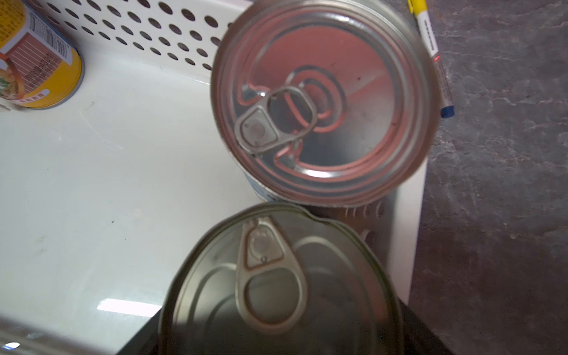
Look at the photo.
Prompt: Need to know the nearer one: the spot at [17, 118] or the spot at [367, 8]. Answer in a sentence.
Response: Of the spot at [17, 118] and the spot at [367, 8], the shallower in depth is the spot at [367, 8].

Prompt: How far away does the spot at [151, 96] sit from the point where this was shot? Roughly is fine. Answer in a sentence.
Response: Judging by eye, the spot at [151, 96] is 20 centimetres from the camera.

Prompt: If you measured from the camera, would the spot at [52, 335] or the spot at [205, 294] be closer? Answer in a sentence.
Response: Between the spot at [52, 335] and the spot at [205, 294], the one closer to the camera is the spot at [205, 294].

